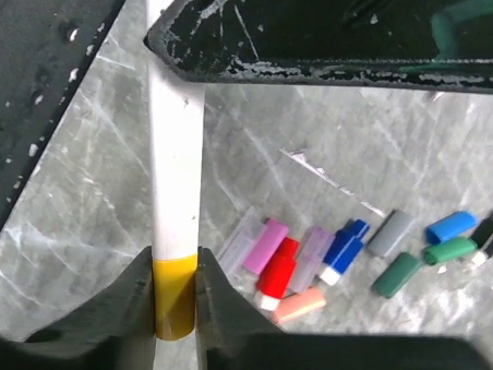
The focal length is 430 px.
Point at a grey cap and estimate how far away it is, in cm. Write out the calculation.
Position in the image: (397, 225)
Edge pixels: (375, 255), (406, 214)
Size in pixels = sqrt((406 - 375)^2 + (255 - 214)^2) = 51 px
Real size: about 3.1 cm
Depth = focal length * real size / size in pixels = 430 * 3.1 / 51 = 26.1 cm
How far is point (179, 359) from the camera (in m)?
0.239
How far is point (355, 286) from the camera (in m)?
0.265
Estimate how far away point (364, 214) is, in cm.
25.6
